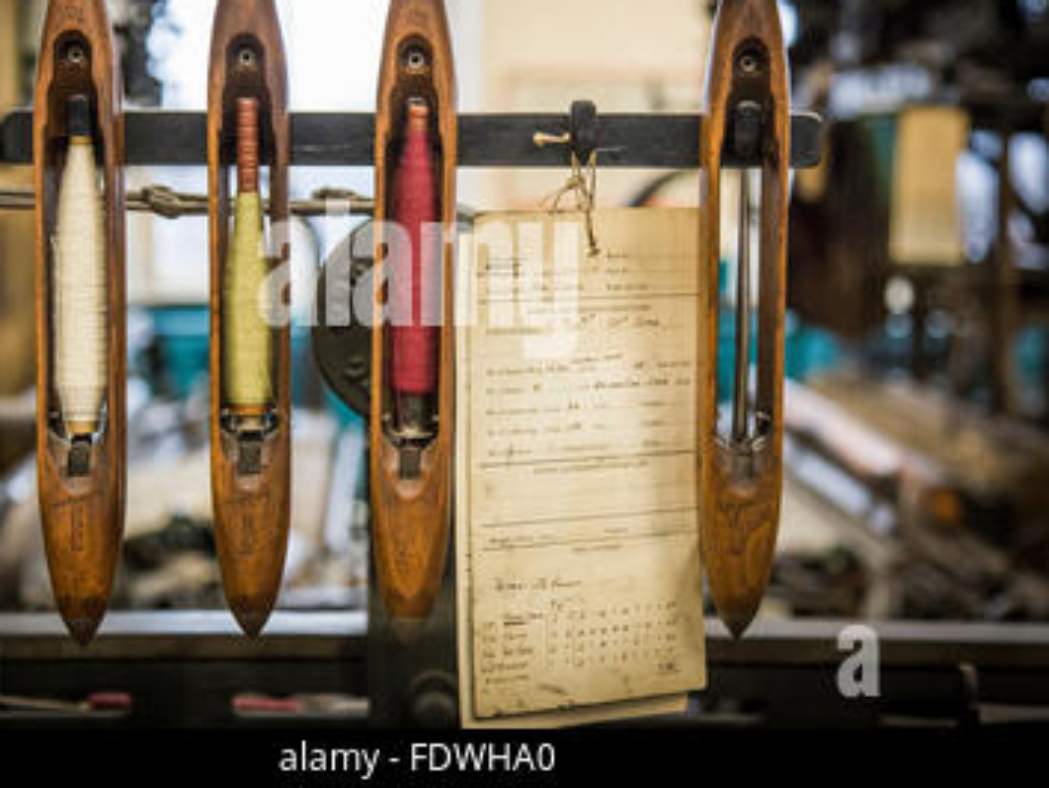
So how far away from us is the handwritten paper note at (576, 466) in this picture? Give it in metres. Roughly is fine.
0.91

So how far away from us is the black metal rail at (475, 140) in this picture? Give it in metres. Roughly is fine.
0.88

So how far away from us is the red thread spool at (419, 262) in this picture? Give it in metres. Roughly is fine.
0.85

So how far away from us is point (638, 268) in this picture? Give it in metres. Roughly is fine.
0.90

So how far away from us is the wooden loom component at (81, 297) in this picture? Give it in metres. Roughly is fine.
0.84

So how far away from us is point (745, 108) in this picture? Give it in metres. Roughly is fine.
0.86

